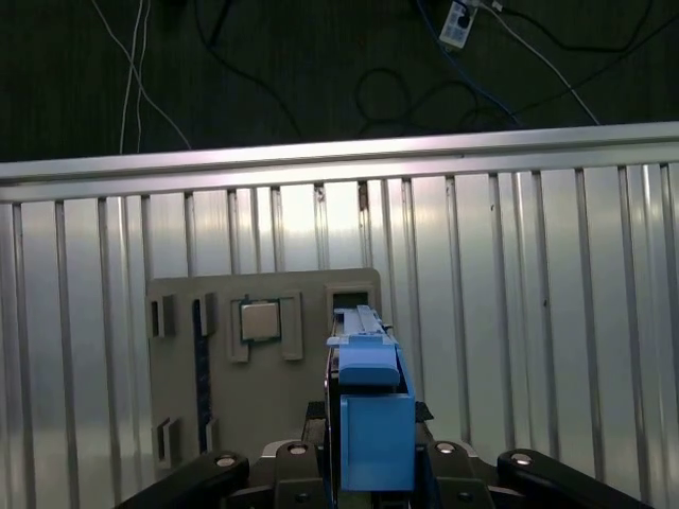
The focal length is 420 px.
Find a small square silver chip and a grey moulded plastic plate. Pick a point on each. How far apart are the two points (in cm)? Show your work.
Small square silver chip: pixel (260, 321), depth ≈ 36.5 cm
Grey moulded plastic plate: pixel (181, 362), depth ≈ 37.4 cm
Difference across the image ≈ 8.1 cm
Depth difference = 37.4 - 36.5 = 0.9 cm
Total distance = √(difference across the image² + depth difference²) = √(8.1² + 0.9²) = 8.1 cm
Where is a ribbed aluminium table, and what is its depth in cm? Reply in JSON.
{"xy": [530, 319], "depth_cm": 38.5}
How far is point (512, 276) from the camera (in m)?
0.39
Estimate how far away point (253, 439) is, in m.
0.37
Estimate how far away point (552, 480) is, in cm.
10.1
